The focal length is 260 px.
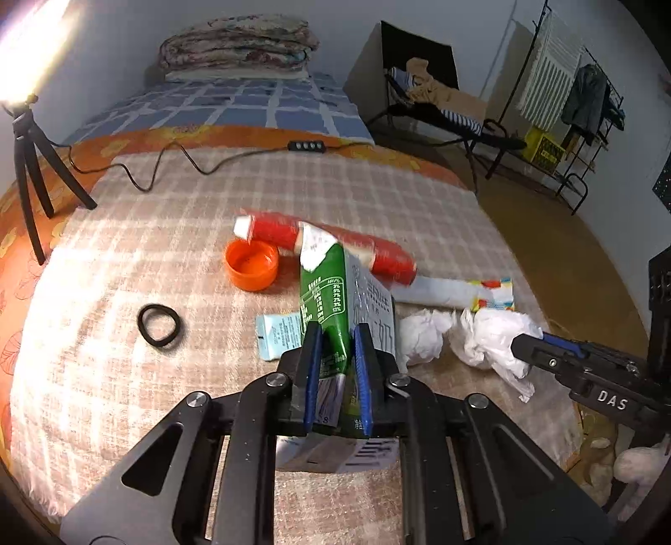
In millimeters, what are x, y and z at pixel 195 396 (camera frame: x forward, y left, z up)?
(66, 45, -42)

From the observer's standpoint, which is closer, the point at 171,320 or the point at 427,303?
the point at 171,320

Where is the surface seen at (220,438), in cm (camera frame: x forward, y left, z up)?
(6.1, 3.6, -5.4)

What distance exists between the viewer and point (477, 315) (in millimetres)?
187

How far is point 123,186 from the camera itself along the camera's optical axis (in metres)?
0.253

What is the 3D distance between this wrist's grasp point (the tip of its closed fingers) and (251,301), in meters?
0.102

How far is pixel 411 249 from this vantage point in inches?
11.70

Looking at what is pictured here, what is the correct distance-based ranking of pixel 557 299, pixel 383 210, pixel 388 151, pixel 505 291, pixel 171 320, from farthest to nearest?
pixel 557 299
pixel 388 151
pixel 383 210
pixel 505 291
pixel 171 320

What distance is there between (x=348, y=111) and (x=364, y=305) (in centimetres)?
74.4

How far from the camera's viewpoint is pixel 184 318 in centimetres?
17.8

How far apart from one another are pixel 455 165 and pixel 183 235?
163.4cm

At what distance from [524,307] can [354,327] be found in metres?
0.308

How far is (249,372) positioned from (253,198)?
7.90 inches

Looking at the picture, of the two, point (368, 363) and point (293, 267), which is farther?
point (293, 267)

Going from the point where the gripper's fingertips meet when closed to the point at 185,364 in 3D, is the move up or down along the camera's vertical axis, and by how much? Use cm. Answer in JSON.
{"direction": "down", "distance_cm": 3.8}

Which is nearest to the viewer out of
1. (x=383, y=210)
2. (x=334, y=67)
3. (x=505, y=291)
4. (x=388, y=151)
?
(x=505, y=291)

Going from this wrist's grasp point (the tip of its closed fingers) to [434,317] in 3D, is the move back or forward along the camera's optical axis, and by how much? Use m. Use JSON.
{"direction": "forward", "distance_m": 0.052}

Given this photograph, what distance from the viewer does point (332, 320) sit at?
0.121 metres

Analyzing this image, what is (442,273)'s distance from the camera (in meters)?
0.285

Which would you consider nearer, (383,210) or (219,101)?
(383,210)

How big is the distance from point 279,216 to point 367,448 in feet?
0.596

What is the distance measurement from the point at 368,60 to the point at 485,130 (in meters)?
0.862

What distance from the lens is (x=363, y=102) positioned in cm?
149.4

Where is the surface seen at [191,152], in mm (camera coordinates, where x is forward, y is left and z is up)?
(325, 221, 172)

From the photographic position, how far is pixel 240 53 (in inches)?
31.00

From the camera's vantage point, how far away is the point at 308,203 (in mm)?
305

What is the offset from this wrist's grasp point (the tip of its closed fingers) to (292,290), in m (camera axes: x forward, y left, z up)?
(0.091, 0.038, 0.013)
